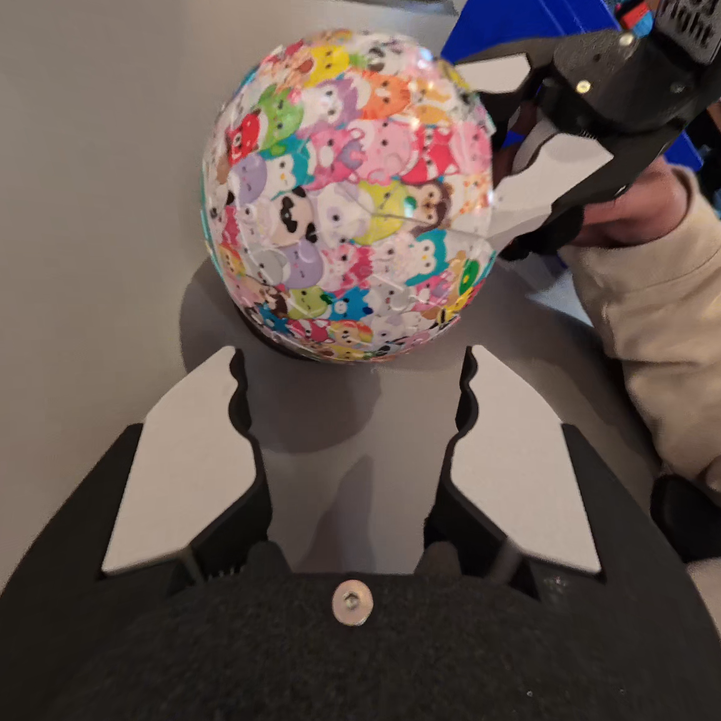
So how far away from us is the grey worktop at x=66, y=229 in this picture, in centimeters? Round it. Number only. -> 16
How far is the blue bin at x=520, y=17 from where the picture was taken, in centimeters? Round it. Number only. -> 29
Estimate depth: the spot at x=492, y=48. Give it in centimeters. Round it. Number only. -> 19
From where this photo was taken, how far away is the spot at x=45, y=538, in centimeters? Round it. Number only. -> 6
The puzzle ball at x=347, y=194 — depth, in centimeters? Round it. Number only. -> 9
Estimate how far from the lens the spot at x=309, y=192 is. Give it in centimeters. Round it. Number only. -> 9
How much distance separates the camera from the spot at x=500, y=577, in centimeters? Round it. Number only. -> 6
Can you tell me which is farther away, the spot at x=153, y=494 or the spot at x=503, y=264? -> spot at x=503, y=264
